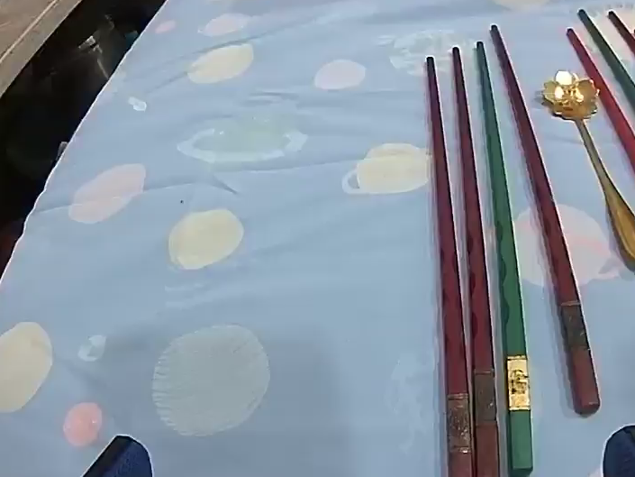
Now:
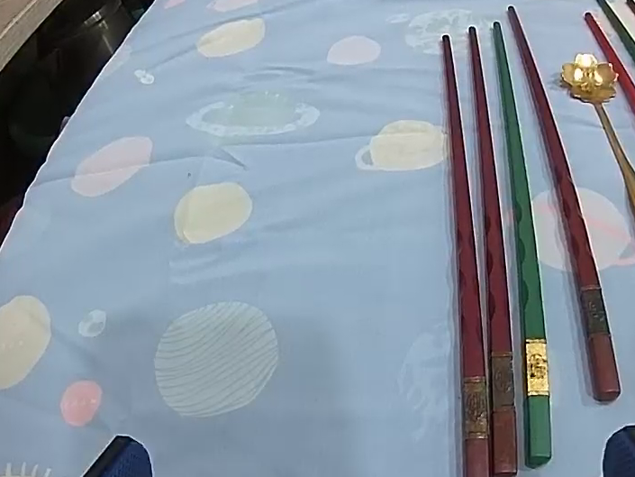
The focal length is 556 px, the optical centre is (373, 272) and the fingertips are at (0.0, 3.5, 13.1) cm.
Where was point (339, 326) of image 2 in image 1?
[328, 346]
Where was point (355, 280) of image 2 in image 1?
[343, 302]
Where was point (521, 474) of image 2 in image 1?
out of view
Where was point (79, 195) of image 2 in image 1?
[77, 222]
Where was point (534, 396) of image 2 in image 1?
[516, 410]
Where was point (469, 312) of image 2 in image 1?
[453, 330]
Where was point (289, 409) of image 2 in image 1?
[282, 426]
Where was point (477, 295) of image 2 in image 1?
[460, 313]
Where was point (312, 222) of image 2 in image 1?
[301, 246]
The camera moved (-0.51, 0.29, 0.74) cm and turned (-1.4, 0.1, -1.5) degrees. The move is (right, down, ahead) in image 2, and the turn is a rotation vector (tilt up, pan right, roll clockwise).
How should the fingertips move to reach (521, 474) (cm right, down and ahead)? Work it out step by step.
Same point in image 1: out of view, so can't triangulate
Estimated depth ~ 14.9 cm
Right of the camera ~ 4.3 cm
Down from the camera ~ 5.8 cm
Offset = (right, down, depth) - fingertips = (4.3, 5.8, 14.9) - (0.0, 3.5, 13.1) = (4.3, 2.3, 1.8) cm
Is that point where the fingertips would close? no
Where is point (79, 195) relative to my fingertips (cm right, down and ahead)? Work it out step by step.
Same point in image 1: (77, 222)
Lens distortion: too large to triangulate
Estimated depth ~ 25.5 cm
Right of the camera ~ -15.1 cm
Down from the camera ~ -4.0 cm
Offset = (right, down, depth) - fingertips = (-15.1, -4.0, 25.5) - (0.0, 3.5, 13.1) = (-15.1, -7.5, 12.4) cm
Is that point where the fingertips would close? no
